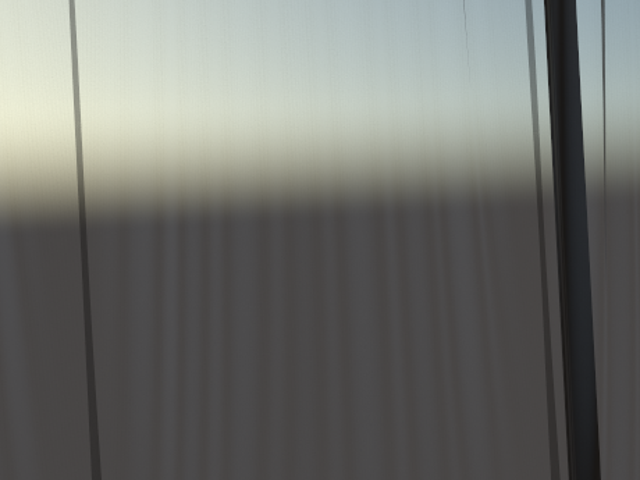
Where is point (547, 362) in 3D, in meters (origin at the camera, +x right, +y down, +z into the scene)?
(0.58, 0.32, 3.11)

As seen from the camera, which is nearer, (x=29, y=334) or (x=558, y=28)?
(x=29, y=334)

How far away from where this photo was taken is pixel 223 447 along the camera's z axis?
9.73 feet

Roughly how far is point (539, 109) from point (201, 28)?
33.7 inches

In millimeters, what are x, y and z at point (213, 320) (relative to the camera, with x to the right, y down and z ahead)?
(-236, 184, 2926)

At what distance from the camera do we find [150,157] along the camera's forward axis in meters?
2.85

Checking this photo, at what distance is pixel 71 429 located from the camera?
2.86m

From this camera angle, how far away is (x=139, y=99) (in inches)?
114

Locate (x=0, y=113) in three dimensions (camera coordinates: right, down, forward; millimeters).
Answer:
(-682, -280, 2855)

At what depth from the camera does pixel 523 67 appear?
122 inches

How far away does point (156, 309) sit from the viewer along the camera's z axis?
9.36 ft

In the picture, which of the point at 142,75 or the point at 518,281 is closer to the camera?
the point at 142,75

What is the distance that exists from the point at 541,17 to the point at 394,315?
0.85 m

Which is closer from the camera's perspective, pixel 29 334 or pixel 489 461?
pixel 29 334

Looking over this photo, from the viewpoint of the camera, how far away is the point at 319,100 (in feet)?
9.76

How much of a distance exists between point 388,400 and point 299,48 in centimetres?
87

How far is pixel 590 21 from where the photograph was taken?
10.1 feet

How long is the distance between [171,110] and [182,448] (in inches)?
30.4

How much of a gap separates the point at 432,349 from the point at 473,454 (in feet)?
0.96

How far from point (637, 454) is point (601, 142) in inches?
32.9

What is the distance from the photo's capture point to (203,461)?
291 centimetres
